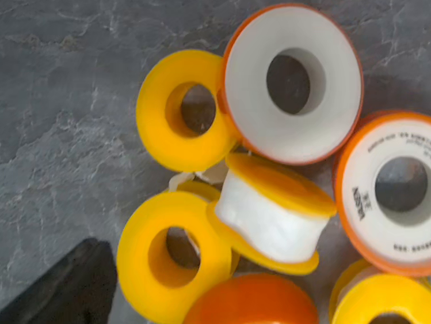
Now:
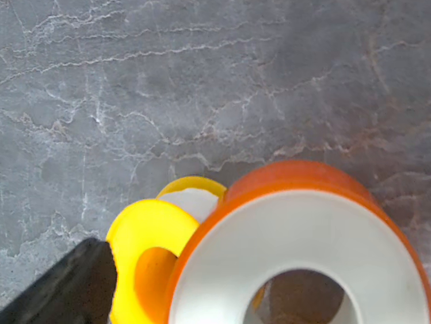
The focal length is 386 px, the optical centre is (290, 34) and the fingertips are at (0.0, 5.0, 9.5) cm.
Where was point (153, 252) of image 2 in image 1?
[186, 86]
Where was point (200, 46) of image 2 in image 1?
out of view
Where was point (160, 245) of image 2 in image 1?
[188, 81]
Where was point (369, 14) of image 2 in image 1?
out of view
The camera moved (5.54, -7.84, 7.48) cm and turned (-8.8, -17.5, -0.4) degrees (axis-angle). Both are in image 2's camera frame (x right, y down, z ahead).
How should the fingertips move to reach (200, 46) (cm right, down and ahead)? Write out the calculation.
In image 1: out of view, so can't triangulate
Estimated depth ≈ 15.6 cm
Right of the camera = (x - centre x) · depth / focal length = (200 - 290) · 15.6 / 386 = -3.6 cm
Down from the camera = (y - centre y) · depth / focal length = (46 - 34) · 15.6 / 386 = 0.5 cm
From the fingertips = (right, down, depth) - fingertips = (-3.6, 0.5, 15.6) - (0.0, 5.0, 9.5) = (-3.6, -4.5, 6.1) cm
Between the fingers? no
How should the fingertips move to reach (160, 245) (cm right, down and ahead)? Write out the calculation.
In image 1: (188, 81)
Lens distortion: small
Without the rotation = (188, 81) rotated by (8.8, 17.5, 0.4) degrees = (309, 20)
Disparity in y = 20 - 245 = -225 px
Pixels from centre = 20 - 34 = -14 px
Depth = (focal length · move down - pixels from centre · move ahead) / disparity = (386 · (-7.84) - (-14) · 7.48) / (-225) = (-3026.24 - (-104.72)) / (-225) = -2921.52 / (-225) = 13.0 cm
Right of the camera ≈ -4.4 cm
Down from the camera ≈ 6.7 cm
From the fingertips = (right, down, depth) - fingertips = (-4.4, 6.7, 13.0) - (0.0, 5.0, 9.5) = (-4.4, 1.7, 3.5) cm
Between the fingers? no
